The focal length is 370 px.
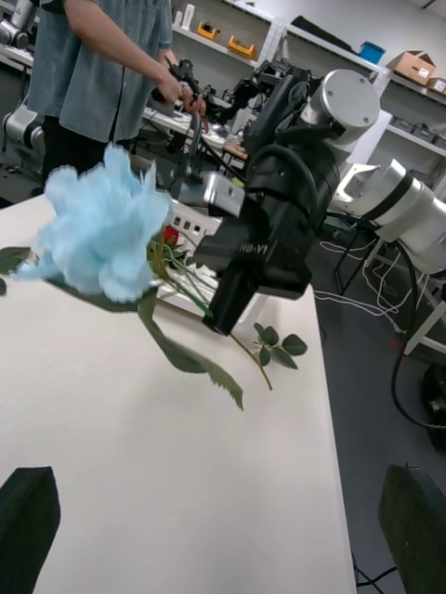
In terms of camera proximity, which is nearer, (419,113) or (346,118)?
(346,118)

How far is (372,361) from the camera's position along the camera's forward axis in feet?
7.831

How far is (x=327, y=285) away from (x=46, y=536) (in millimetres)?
3257

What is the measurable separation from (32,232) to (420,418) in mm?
2183

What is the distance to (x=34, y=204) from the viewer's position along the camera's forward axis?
2.683 ft

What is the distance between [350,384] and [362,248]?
2.628 metres

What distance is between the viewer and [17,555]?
0.268ft

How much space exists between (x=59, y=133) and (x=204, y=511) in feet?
4.232

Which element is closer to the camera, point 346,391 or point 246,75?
point 346,391

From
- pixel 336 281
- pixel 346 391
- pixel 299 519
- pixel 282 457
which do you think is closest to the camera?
pixel 299 519

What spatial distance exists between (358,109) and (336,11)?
224.81 inches

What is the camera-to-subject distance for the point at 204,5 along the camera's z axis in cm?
487.6

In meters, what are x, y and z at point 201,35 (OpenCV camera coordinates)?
(-0.274, -3.642, 5.006)

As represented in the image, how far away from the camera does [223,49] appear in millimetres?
4988

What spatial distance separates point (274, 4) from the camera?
15.520 ft

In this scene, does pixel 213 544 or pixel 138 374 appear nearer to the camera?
pixel 213 544

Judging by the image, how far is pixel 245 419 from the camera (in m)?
0.528

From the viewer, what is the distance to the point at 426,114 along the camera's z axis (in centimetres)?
489.5

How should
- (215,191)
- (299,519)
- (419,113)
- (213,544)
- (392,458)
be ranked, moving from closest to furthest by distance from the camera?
(215,191) < (213,544) < (299,519) < (392,458) < (419,113)

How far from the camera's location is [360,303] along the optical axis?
3.085 m

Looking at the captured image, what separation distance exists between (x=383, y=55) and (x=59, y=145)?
511.4cm

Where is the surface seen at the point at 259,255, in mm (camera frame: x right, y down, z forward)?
(33, -35, 310)

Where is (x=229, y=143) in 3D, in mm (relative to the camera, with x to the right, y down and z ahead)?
(62, -1184, 2790)
